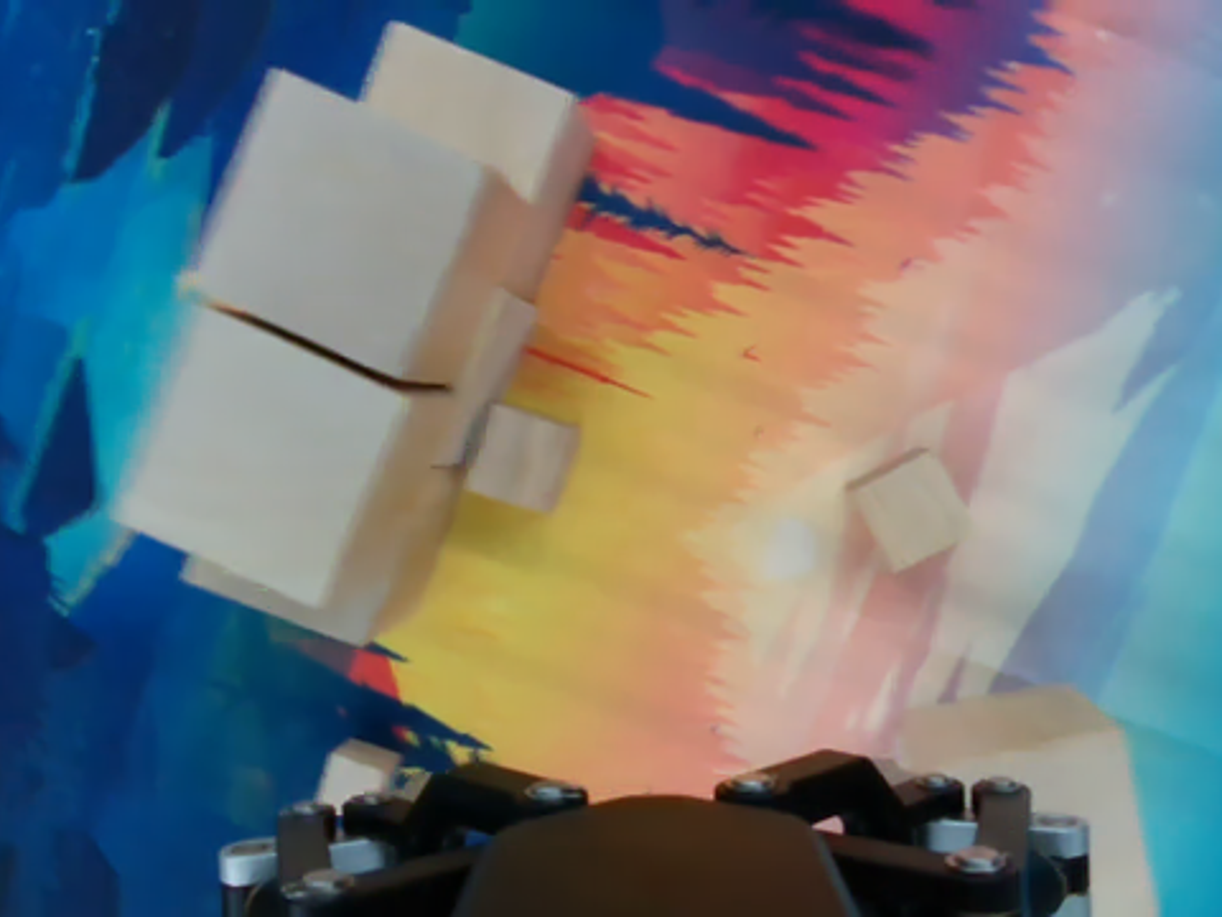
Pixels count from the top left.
I'd like to know the width of the block at <362, 225>. No need to be exact. Write numbers in words.

eight centimetres

